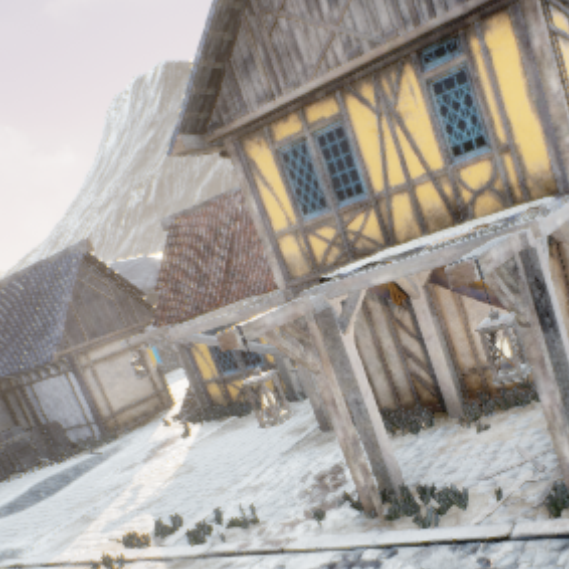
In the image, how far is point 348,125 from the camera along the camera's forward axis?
36.2 feet

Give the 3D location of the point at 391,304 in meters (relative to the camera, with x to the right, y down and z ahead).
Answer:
(1.95, 0.38, 11.37)

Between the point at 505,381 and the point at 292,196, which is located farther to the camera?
the point at 292,196

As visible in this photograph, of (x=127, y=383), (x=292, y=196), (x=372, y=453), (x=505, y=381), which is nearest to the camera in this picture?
(x=505, y=381)

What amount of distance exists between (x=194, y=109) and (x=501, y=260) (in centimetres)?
753

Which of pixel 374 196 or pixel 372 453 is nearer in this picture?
pixel 372 453

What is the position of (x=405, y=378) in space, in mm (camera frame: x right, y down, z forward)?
(2254, 1754, 11551)

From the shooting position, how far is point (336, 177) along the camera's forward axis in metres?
11.4

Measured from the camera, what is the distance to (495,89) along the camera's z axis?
9537 mm

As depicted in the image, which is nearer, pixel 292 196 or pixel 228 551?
pixel 228 551

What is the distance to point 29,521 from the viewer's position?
577 inches

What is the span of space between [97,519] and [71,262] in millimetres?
11032

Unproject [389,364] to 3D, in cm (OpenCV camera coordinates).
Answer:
(197, 151, 1168)

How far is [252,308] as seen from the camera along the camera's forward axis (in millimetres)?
13139

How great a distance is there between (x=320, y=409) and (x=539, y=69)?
726 centimetres

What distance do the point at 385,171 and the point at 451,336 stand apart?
2996 mm

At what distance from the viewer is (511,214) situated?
7.80m

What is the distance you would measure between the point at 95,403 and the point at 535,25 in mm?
17064

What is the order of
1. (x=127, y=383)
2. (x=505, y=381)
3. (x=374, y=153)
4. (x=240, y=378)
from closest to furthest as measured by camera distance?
(x=505, y=381), (x=374, y=153), (x=240, y=378), (x=127, y=383)

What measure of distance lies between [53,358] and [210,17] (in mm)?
12673

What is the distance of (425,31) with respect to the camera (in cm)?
970

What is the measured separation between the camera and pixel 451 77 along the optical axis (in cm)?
991

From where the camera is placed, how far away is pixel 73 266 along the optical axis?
861 inches
